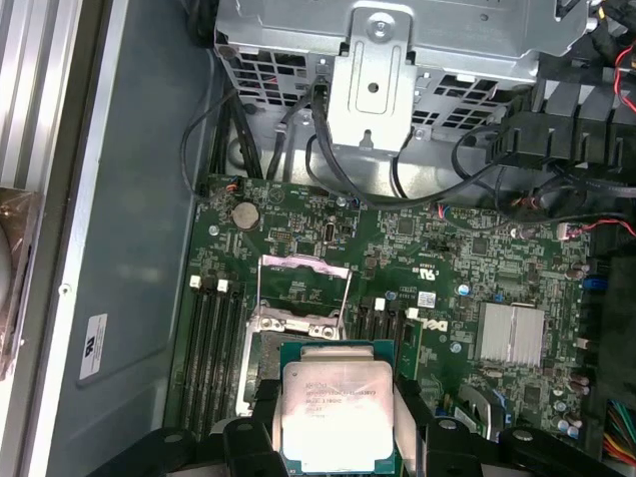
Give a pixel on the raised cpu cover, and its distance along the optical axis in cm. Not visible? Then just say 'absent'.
303,261, 30.2 centimeters
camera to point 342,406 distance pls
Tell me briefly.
15.1 centimeters.
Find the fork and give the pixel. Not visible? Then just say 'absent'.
absent
